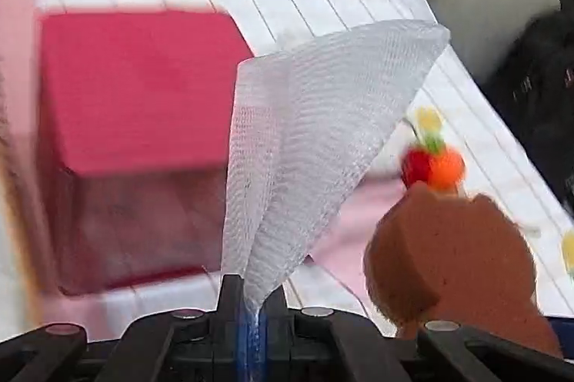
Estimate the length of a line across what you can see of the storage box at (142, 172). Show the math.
True span ≈ 15.0 cm
Endpoints: (140, 282), (146, 12)
Apparent span = sqrt((146 - 140)^2 + (282 - 12)^2) = 270 px
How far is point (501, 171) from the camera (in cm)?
50.3
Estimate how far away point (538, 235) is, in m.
0.462
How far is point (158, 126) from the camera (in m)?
0.256
